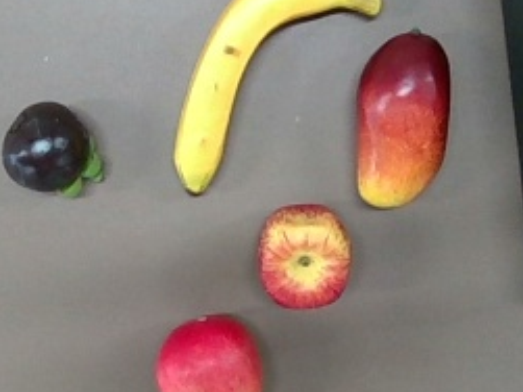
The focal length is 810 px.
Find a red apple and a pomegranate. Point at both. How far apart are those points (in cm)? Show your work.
Red apple: at (305, 238), depth ≈ 54.9 cm
Pomegranate: at (209, 368), depth ≈ 55.2 cm
Offset in the image plane ≈ 11.0 cm
Depth offset = 55.2 - 54.9 = 0.3 cm
Straight-line distance = √(offset in the image plane² + depth offset²) = √(11.0² + 0.3²) = 11.0 cm
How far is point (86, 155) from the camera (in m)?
0.56
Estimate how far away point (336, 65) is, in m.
0.58
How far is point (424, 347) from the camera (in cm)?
61.7
